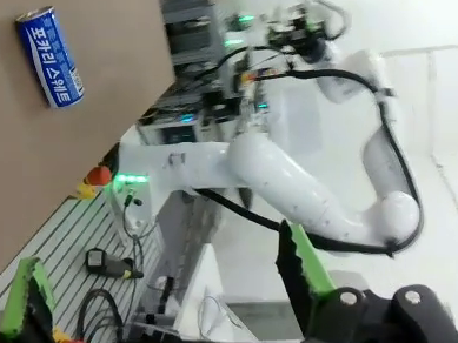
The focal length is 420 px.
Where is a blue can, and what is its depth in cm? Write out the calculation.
Position in the image: (48, 55)
Edge pixels: (32, 65), (69, 51)
Size in the image = √((69 - 32)² + (65 - 51)²) = 40 px
Actual size ≈ 5.1 cm
Depth = focal length × actual size / size in the image = 420 × 5.1 / 40 = 53.5 cm
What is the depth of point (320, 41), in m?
0.981
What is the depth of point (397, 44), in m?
3.420
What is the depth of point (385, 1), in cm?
331.2
